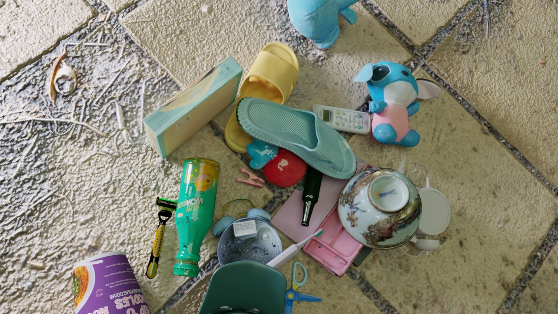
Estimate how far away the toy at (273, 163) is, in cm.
78.3
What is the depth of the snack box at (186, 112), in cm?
73.6
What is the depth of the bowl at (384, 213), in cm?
73.7
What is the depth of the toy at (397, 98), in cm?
86.3
